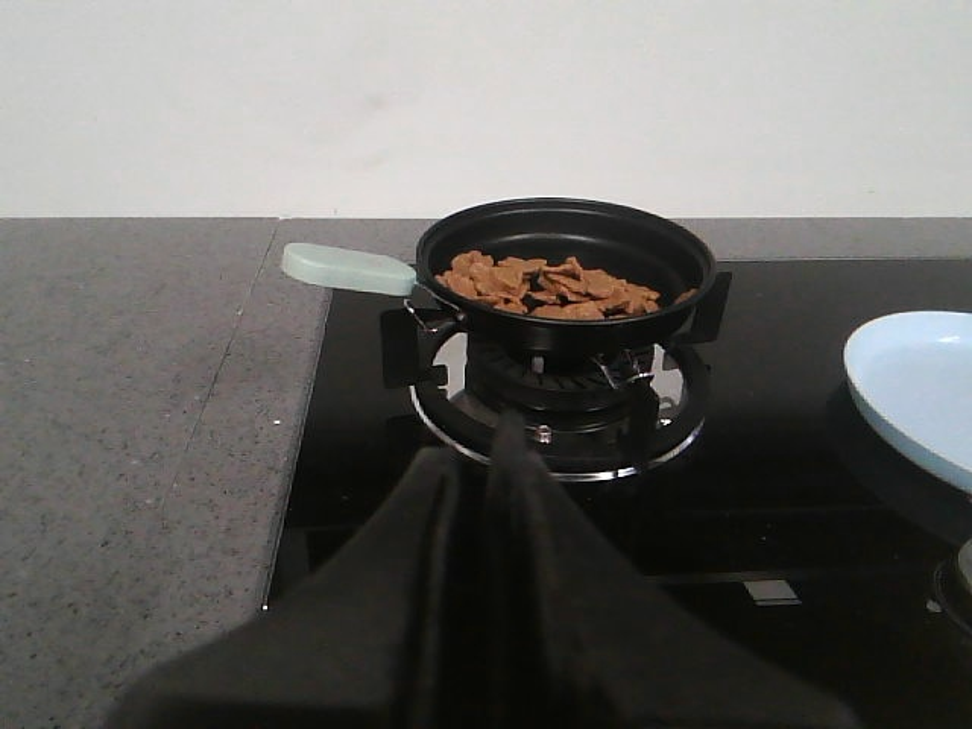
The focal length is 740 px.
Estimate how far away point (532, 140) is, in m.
0.653
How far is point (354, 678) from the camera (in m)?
0.057
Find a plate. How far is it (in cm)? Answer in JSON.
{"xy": [905, 360], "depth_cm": 47.5}
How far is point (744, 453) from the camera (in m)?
0.410
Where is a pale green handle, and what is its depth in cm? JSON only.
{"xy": [315, 265], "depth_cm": 32.7}
